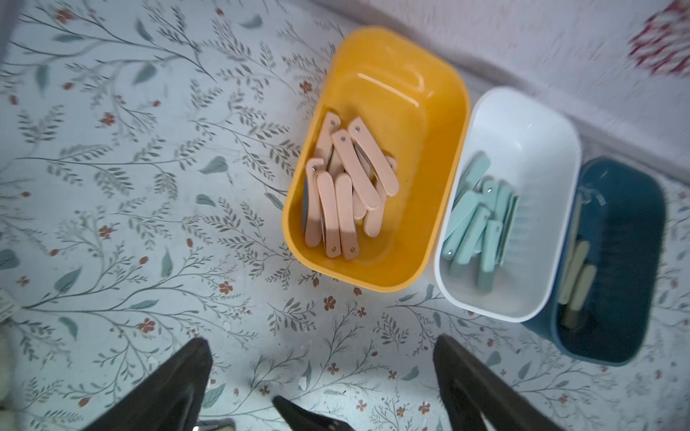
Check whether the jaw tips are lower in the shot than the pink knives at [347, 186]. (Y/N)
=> Y.
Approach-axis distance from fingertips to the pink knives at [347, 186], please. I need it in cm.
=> 20.3 centimeters.
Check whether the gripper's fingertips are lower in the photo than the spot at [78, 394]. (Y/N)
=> N.
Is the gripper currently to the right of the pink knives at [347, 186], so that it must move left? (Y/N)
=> N.
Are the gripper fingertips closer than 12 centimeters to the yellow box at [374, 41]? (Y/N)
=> N.
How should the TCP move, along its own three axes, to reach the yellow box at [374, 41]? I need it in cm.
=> 4.9 centimeters to the right, 12.6 centimeters up, 24.5 centimeters forward.
